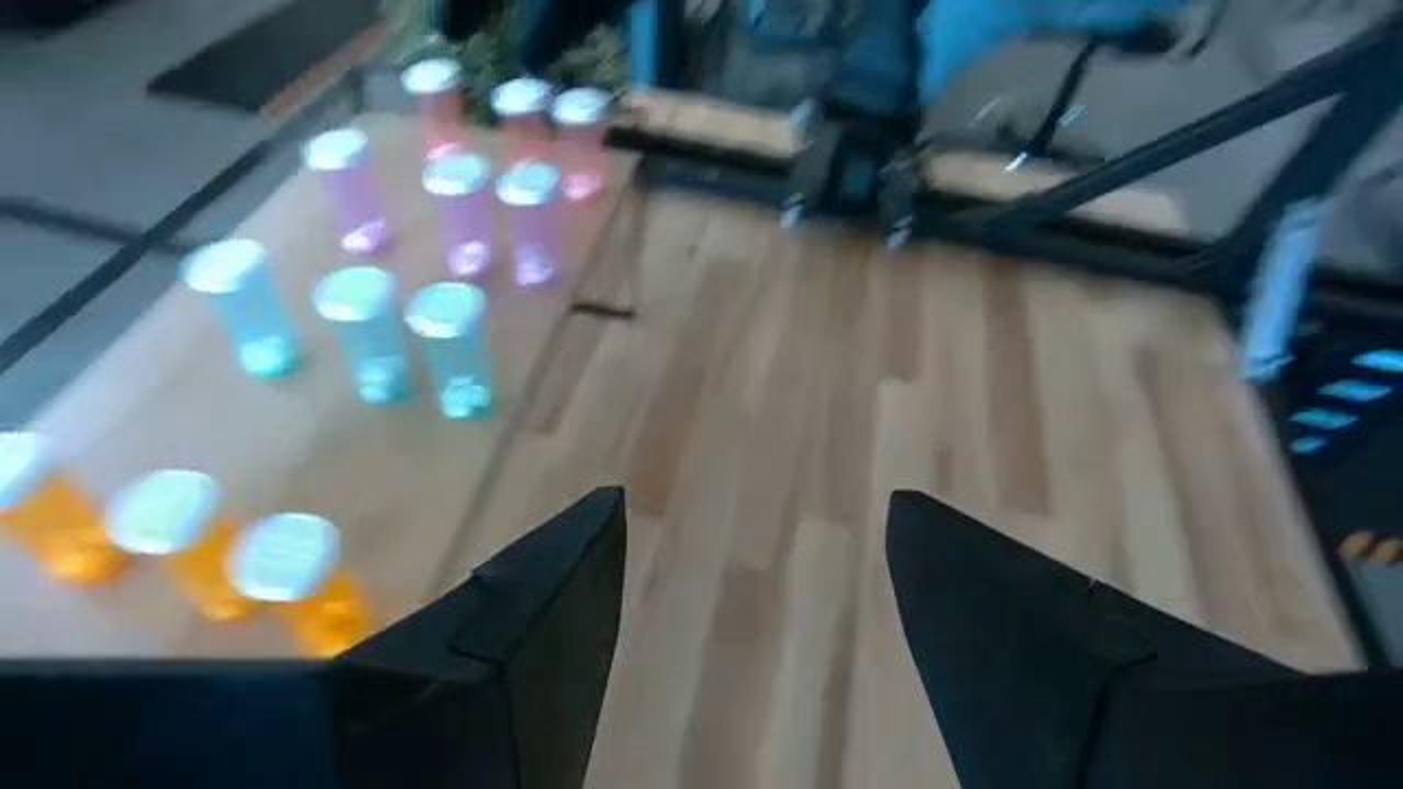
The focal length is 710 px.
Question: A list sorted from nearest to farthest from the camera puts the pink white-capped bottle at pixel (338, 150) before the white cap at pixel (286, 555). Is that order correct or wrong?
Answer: wrong

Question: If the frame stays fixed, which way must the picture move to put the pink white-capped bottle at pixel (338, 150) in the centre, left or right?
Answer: right

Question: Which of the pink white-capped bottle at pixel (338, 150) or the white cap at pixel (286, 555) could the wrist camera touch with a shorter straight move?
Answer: the white cap

